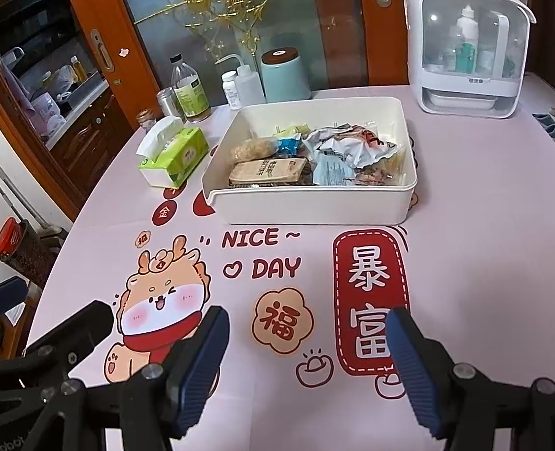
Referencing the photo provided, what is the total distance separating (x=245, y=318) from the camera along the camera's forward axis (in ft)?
1.27

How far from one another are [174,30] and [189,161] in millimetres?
415

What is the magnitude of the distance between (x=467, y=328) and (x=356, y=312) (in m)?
0.14

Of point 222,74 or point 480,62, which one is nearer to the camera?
point 480,62

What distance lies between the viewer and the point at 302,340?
0.35 m

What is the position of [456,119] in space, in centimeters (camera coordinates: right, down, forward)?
(39.2, -24.1, 55.3)

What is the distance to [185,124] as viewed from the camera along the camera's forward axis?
786 mm

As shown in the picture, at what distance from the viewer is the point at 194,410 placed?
7.9 centimetres

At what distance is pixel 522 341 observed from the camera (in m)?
0.26

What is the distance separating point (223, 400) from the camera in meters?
0.32

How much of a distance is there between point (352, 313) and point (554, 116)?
2.58 m

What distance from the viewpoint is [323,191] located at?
386 mm

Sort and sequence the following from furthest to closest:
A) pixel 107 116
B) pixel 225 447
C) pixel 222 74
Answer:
pixel 107 116 → pixel 222 74 → pixel 225 447

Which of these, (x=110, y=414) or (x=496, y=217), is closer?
(x=110, y=414)

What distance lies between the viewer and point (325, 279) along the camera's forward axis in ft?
1.30

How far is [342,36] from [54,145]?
4.611 feet

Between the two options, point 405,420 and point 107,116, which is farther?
point 107,116

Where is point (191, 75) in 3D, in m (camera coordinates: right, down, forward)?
(-0.232, -0.390, 0.696)

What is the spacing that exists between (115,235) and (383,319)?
0.53 metres

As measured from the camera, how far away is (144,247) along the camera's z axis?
519 millimetres

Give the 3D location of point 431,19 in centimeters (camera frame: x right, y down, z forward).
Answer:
(28.1, -39.8, 42.0)

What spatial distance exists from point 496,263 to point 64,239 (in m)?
1.87

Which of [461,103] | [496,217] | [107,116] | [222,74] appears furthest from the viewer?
[107,116]
